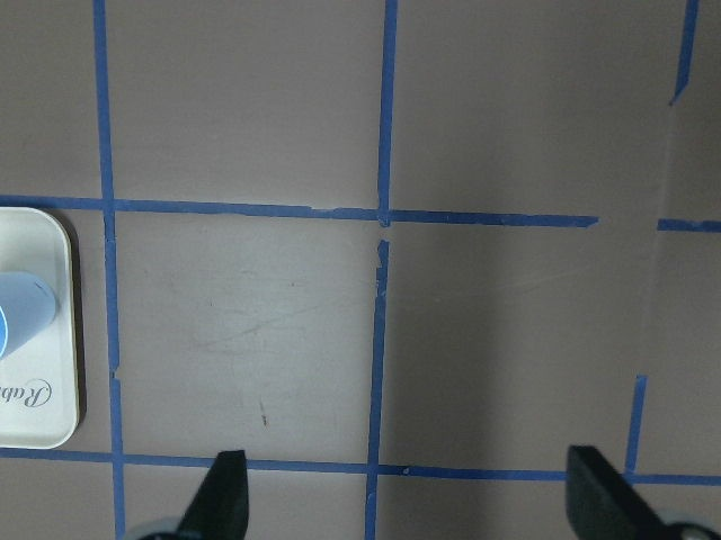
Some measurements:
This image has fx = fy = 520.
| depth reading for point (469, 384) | 480 mm |
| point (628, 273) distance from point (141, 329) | 439 mm |
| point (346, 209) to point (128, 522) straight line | 371 mm |
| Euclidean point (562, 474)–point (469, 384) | 128 mm |
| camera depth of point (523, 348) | 474 mm |
